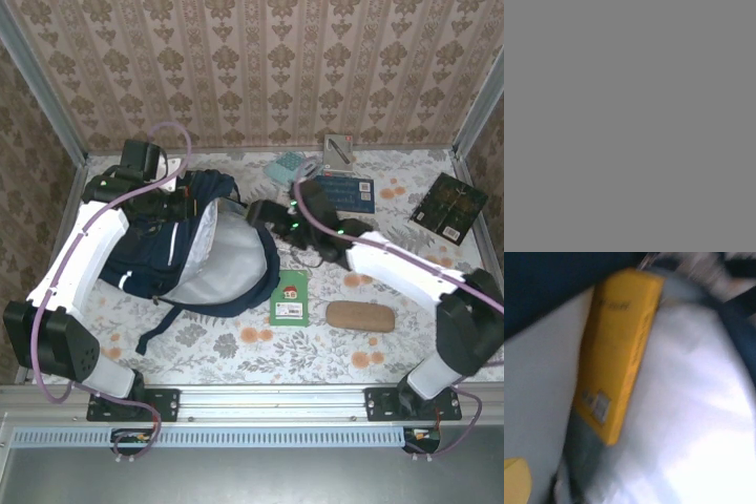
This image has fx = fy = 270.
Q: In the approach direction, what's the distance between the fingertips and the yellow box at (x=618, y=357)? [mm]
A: 228
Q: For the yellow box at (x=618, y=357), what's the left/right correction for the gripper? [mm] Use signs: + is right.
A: -49
